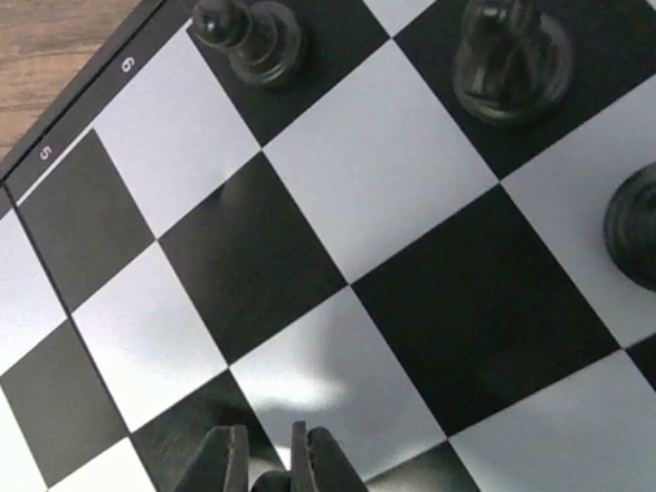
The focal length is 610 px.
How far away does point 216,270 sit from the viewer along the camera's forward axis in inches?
4.86

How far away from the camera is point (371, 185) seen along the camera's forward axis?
0.111 metres

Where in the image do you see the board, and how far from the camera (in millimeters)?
(417, 168), 108 millimeters

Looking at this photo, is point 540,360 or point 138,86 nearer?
point 540,360

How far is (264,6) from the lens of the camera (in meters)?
0.111

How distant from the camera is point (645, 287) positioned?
0.091 metres

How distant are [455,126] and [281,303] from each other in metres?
0.046

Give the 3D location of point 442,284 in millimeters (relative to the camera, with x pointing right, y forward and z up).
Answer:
(19, 107, -7)

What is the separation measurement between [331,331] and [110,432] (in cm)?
6.1

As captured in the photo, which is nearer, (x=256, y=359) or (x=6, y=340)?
(x=256, y=359)

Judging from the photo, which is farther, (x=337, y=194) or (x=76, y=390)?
(x=76, y=390)

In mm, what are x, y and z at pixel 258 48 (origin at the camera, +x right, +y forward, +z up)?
(-12, 107, 35)

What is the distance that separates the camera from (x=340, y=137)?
0.369ft

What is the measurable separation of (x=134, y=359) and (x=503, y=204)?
0.277 ft

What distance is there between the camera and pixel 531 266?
0.102 meters

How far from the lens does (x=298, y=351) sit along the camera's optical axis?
11.7cm

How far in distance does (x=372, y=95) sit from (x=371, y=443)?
63mm

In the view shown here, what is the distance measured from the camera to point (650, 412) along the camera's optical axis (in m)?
0.096
